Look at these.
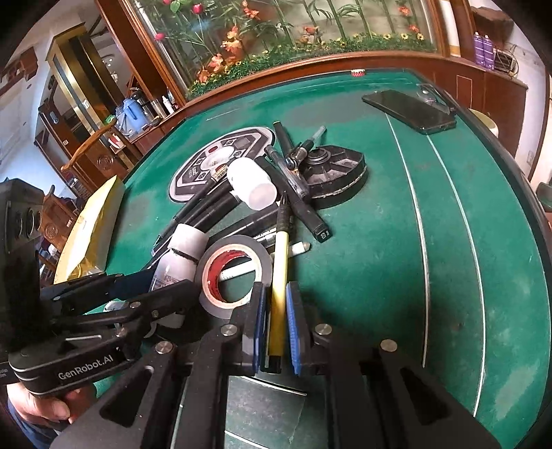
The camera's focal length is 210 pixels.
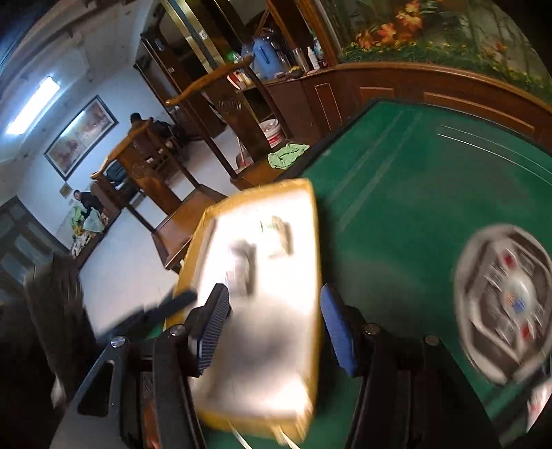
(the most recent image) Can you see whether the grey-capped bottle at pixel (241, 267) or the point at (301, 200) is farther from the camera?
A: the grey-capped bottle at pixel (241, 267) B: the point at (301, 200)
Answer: B
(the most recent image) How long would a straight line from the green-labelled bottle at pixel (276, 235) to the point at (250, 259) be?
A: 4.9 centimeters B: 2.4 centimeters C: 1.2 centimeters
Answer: A
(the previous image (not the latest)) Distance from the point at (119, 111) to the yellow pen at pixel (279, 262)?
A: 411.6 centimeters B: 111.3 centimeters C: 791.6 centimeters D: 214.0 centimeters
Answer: D
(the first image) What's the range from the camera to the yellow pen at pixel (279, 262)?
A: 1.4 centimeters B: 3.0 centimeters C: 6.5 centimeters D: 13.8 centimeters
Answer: D
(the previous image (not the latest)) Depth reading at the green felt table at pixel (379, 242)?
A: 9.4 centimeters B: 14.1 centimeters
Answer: B
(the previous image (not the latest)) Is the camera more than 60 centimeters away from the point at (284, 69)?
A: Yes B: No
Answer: A
